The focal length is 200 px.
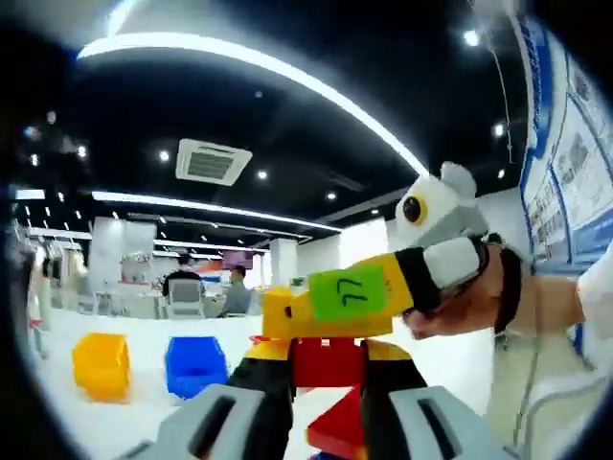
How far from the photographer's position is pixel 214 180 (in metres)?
2.582

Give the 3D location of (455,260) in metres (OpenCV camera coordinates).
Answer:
(0.069, 0.007, 0.087)

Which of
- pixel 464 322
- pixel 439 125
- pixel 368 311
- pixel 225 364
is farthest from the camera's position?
pixel 439 125

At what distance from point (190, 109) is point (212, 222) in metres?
3.566

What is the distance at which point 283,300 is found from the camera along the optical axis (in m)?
0.080

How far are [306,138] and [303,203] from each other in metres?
2.180

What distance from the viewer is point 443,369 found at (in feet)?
1.007

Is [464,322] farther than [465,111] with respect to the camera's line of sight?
No

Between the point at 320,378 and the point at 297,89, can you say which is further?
the point at 297,89

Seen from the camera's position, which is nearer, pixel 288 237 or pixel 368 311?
pixel 368 311

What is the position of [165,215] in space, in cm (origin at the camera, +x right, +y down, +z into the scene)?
(-379.6, -78.6, 383.5)

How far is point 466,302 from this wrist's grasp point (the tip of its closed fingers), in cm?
12.7

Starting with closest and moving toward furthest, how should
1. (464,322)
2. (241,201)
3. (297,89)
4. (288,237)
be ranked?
(464,322), (297,89), (241,201), (288,237)

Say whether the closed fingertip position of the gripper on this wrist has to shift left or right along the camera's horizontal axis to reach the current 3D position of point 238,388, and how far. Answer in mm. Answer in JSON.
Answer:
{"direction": "left", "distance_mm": 26}

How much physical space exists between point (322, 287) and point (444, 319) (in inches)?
5.34

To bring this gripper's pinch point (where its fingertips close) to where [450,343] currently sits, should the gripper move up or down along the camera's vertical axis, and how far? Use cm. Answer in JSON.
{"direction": "down", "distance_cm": 22.1}

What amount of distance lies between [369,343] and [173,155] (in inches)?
126.24

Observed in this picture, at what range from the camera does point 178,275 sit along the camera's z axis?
86.56 inches

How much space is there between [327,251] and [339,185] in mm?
2430

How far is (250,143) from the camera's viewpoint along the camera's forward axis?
235.4cm

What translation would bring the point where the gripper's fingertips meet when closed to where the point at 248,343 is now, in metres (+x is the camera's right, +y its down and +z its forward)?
(-0.240, 0.274, 0.474)

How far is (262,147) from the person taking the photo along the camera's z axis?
97.86 inches

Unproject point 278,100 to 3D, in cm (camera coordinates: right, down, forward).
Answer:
(-45.5, -158.0, 172.1)

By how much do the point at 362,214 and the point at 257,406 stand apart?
5.412 metres

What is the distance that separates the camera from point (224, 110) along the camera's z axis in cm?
168.0

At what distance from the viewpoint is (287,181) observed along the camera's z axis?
355.4 centimetres

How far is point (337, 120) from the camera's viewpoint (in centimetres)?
216.1
